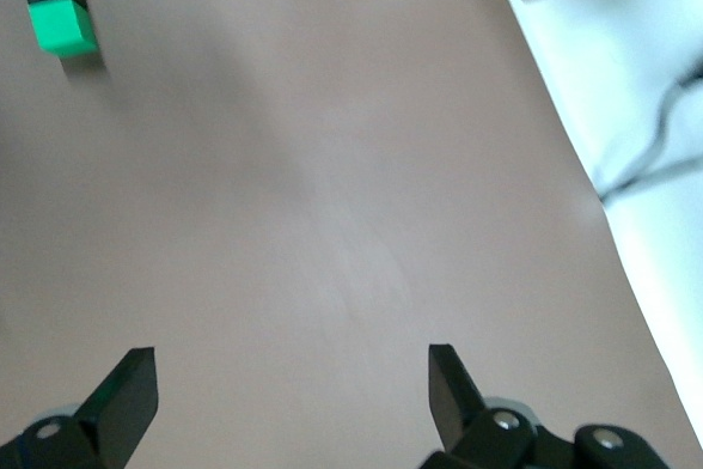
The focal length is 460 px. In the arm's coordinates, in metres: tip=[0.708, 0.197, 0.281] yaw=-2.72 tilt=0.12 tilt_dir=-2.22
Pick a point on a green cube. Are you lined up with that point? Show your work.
Green cube: at (61, 22)
Where the gripper would land: (279, 231)
Offset right in the image ≈ -0.174 m
Offset up in the image ≈ 0.181 m
Image right, in the arm's axes = (cos(yaw), sin(yaw)) = (cos(-2.72), sin(-2.72)) = (-0.912, -0.409)
Image up, in the arm's axes = (-sin(yaw), cos(yaw)) = (0.409, -0.912)
Move = offset right × image right + offset up × image up = -0.174 × (-0.912, -0.409) + 0.181 × (0.409, -0.912) = (0.233, -0.094) m
Goal = tip + move = (0.708, 0.197) + (0.233, -0.094) = (0.941, 0.103) m
Distance to move = √(0.233² + (-0.094)²) = 0.251 m
Lined up (within 0.02 m)? 0.251 ≥ 0.02, so no
